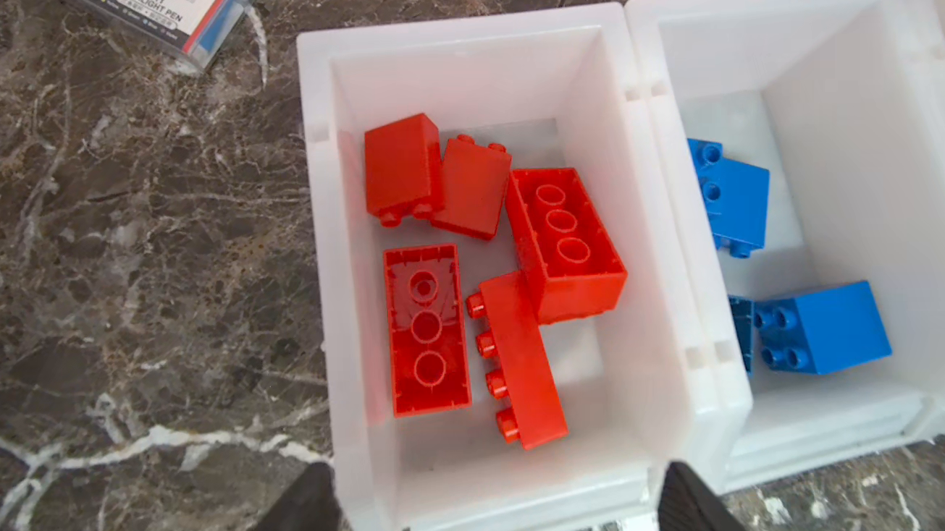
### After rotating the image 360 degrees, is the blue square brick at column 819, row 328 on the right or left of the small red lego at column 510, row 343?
right

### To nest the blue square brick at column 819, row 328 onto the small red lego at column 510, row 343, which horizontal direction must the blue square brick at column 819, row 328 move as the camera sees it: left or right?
left

